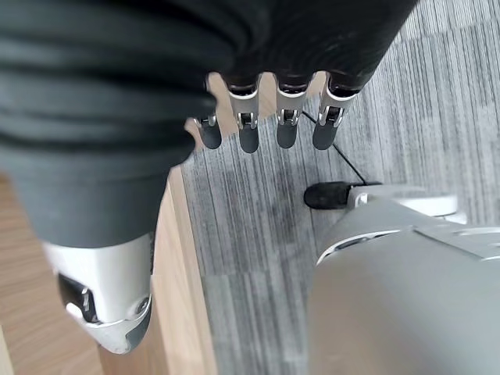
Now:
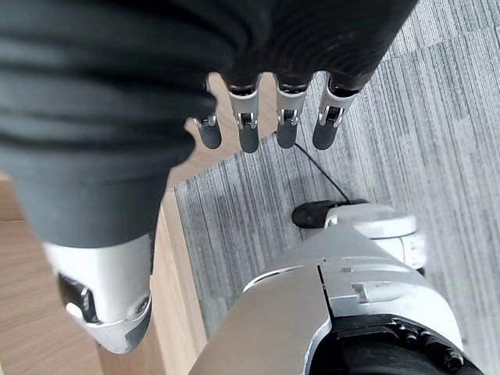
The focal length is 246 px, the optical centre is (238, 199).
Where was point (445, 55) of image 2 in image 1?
[476, 39]
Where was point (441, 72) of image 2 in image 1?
[470, 55]
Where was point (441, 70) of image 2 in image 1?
[470, 54]
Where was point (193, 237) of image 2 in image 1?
[198, 213]
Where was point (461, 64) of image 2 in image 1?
[491, 49]
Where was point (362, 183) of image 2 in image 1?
[380, 166]
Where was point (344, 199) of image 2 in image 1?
[361, 181]
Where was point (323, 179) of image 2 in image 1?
[339, 159]
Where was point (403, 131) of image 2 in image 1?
[426, 114]
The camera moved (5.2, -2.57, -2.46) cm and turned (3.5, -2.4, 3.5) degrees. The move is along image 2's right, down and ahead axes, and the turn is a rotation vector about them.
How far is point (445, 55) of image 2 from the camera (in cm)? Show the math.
In image 1: (476, 39)
Lens distortion: too large to triangulate
Estimated depth ≈ 52.8 cm
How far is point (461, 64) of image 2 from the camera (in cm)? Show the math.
In image 1: (491, 49)
Lens distortion: too large to triangulate
Estimated depth ≈ 51.9 cm
